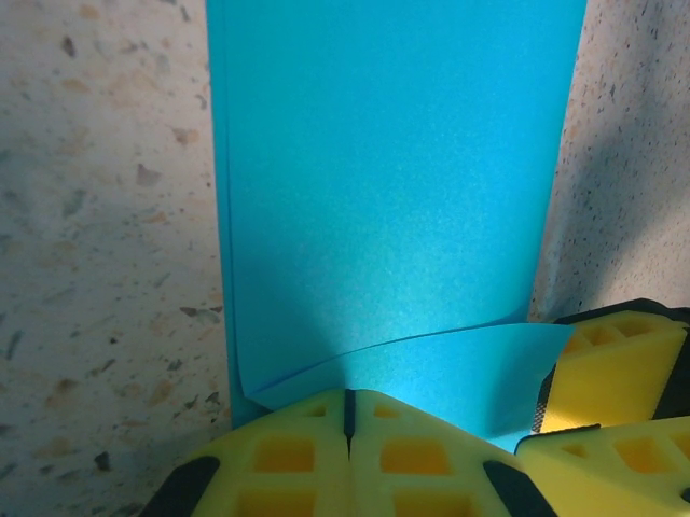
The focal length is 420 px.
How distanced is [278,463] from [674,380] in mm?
137

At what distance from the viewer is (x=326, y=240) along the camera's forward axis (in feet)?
0.254

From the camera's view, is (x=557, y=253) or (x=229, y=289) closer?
(x=229, y=289)

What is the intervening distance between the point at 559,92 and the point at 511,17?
1.33 inches

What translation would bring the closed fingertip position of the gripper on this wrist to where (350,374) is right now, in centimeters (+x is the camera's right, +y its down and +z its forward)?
(0.0, -0.9, -0.1)

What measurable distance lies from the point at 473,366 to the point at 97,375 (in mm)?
102

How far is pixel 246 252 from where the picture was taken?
0.068m

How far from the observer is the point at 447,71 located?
0.086 meters

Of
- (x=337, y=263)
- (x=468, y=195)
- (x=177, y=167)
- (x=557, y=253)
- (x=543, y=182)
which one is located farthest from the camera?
(x=557, y=253)

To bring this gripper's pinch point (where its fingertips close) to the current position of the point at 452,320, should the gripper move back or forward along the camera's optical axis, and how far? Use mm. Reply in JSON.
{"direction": "forward", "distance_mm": 20}

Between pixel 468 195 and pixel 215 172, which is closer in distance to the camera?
pixel 215 172

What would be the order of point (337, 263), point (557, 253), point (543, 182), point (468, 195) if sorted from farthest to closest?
point (557, 253) → point (543, 182) → point (468, 195) → point (337, 263)

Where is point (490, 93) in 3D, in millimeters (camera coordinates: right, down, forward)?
(33, -38, 96)

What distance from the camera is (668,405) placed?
140 millimetres

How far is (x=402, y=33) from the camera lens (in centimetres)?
7.5

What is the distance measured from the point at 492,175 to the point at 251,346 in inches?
2.86

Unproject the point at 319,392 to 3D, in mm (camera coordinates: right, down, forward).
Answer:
(-5, 28, 87)

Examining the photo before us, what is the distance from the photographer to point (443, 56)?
0.083m

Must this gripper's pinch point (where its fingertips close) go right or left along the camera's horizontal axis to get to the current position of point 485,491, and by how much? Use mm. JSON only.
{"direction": "right", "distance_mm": 17}

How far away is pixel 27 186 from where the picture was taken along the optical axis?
0.047 meters

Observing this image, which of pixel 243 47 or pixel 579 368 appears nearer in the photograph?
pixel 243 47

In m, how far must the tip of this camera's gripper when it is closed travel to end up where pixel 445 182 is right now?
0.056

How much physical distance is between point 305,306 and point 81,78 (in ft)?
0.160

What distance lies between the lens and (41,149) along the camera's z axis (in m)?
0.047

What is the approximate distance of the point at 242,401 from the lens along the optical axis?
76 millimetres

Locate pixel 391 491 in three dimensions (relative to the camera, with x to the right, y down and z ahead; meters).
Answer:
(0.006, 0.031, 0.055)

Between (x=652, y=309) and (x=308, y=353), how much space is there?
0.132 metres
